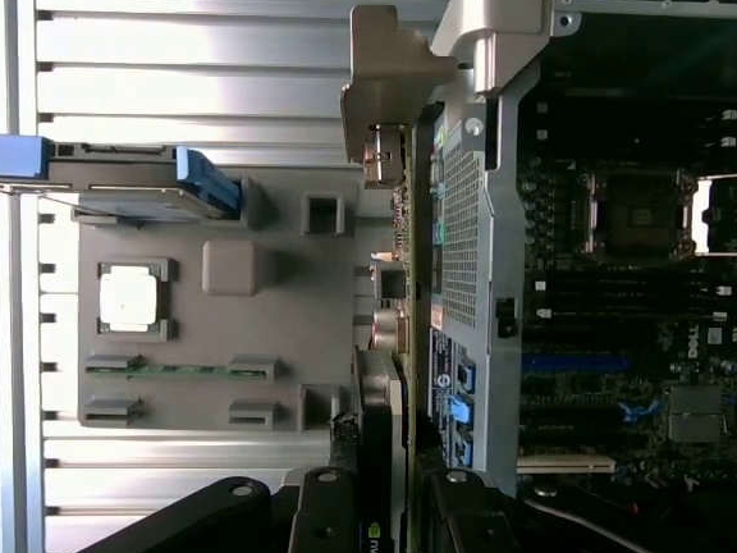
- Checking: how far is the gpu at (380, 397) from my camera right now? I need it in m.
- 0.136 m
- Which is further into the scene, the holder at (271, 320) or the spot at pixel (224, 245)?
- the holder at (271, 320)
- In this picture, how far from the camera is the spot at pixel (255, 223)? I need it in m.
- 0.387 m
